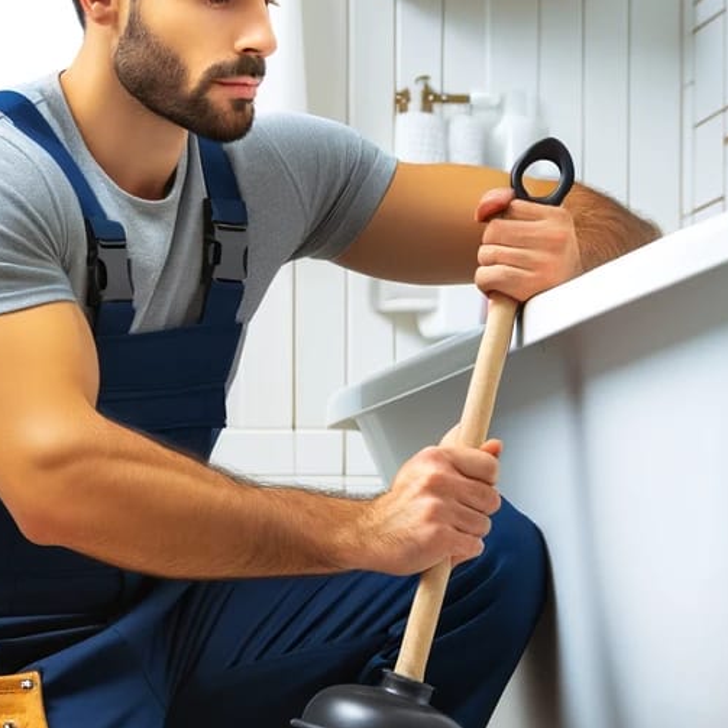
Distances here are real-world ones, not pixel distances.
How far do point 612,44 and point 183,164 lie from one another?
1323mm

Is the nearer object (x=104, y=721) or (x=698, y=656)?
(x=698, y=656)

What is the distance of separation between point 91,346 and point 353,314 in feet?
4.25

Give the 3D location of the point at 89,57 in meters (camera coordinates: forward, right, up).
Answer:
(1.72, -0.26, 0.29)

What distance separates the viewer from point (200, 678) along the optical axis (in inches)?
68.5

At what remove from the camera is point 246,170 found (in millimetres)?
1843

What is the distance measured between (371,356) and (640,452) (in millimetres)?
1417

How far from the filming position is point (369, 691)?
1427 mm

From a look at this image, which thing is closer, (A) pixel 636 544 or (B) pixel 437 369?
(A) pixel 636 544

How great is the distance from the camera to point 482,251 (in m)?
1.56

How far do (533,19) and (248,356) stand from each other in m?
0.70

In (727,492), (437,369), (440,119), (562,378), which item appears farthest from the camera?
(440,119)

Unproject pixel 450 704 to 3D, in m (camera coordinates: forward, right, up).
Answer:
(1.70, 0.08, -0.32)

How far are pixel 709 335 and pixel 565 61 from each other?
1.70 metres

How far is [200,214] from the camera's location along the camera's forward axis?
1.77 meters

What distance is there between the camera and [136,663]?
1.64m

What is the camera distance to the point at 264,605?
69.1 inches

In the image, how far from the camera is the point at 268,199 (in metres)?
1.86

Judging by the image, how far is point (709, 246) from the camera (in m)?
1.20

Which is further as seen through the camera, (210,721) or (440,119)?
(440,119)

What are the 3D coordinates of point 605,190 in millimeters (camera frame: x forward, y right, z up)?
(2900, 377, 270)

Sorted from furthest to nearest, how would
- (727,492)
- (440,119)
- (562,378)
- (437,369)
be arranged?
(440,119), (437,369), (562,378), (727,492)

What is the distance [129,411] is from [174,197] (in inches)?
8.6
